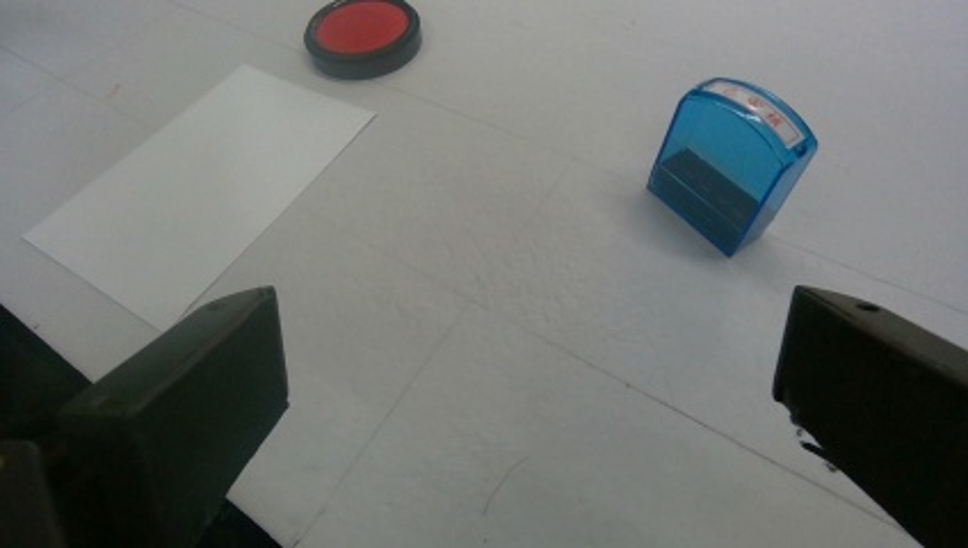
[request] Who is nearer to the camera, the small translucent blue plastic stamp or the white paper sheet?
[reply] the small translucent blue plastic stamp
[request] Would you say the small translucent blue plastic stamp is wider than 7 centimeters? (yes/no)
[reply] no
